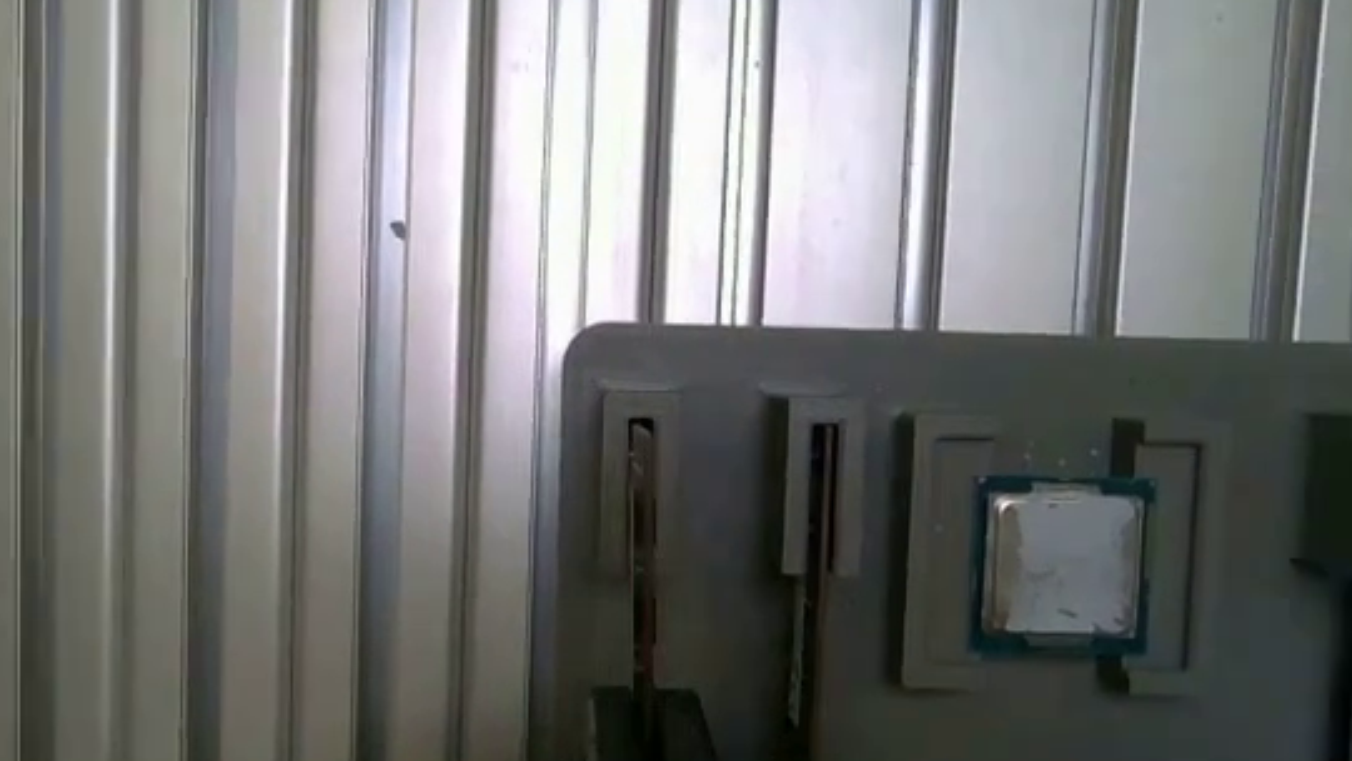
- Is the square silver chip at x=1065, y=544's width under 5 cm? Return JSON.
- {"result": true}
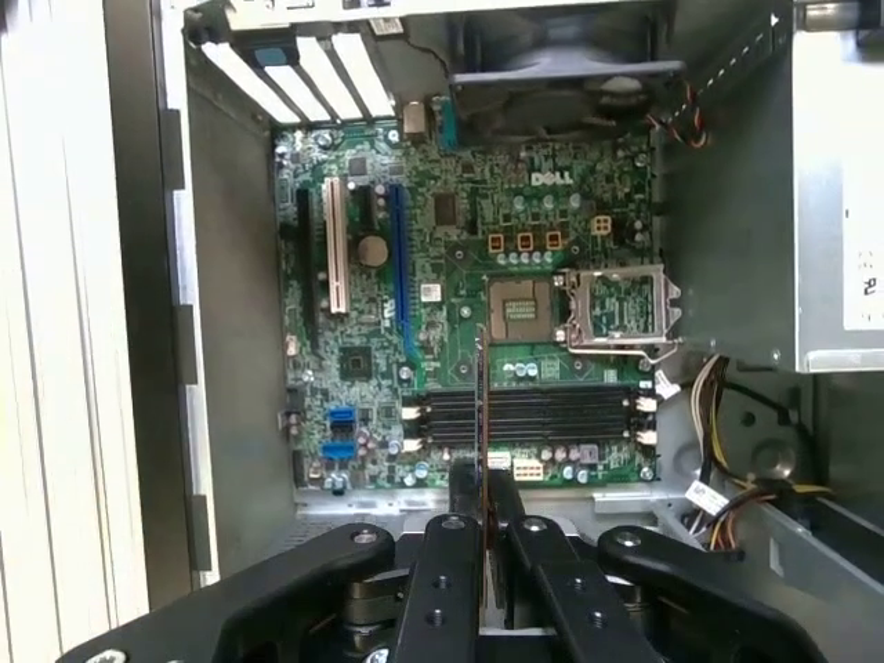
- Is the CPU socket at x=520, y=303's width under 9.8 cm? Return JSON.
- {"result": true}
